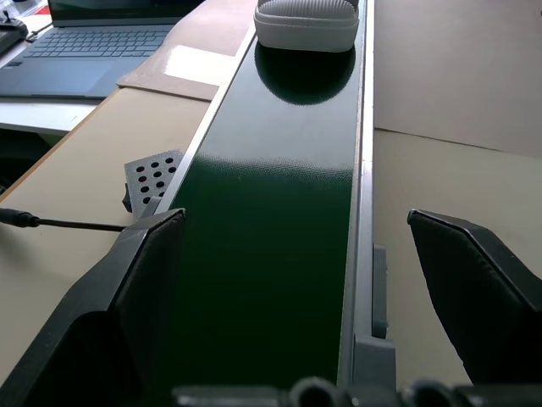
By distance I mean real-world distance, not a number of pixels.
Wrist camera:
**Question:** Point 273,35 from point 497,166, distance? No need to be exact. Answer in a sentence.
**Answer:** I'd say 19 cm.

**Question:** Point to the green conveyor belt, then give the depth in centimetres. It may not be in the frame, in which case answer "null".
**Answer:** 279,220, 15 cm

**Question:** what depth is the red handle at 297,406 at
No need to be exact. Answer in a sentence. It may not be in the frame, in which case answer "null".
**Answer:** null

